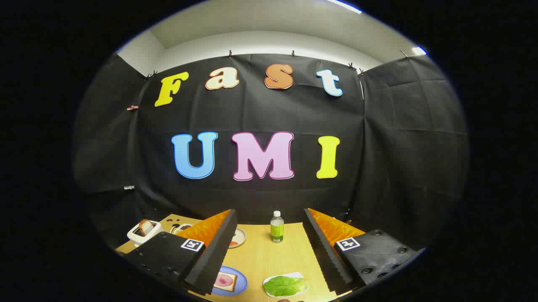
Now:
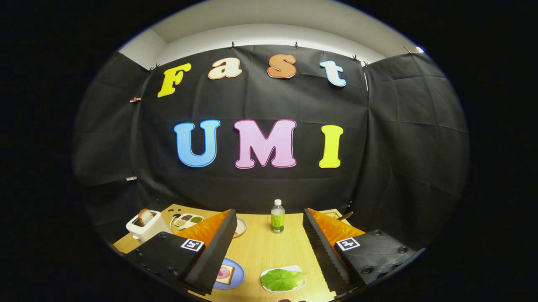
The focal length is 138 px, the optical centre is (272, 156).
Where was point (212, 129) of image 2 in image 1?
[210, 142]
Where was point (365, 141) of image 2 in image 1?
[361, 150]
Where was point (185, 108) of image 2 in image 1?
[183, 119]
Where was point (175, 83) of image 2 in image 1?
[172, 92]
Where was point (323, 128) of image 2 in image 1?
[320, 139]
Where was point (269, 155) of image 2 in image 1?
[267, 168]
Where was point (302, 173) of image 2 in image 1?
[300, 184]
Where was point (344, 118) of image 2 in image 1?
[340, 128]
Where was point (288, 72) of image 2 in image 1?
[285, 83]
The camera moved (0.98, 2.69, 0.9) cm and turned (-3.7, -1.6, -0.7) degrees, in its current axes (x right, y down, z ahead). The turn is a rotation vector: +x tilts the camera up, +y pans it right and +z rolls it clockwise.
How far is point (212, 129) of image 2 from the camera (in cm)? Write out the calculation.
Match in image 1: (210, 142)
Lens distortion: too large to triangulate
Depth: about 74.8 cm
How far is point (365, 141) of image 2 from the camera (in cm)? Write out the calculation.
Match in image 1: (361, 150)
Lens distortion: too large to triangulate
Depth: about 85.9 cm
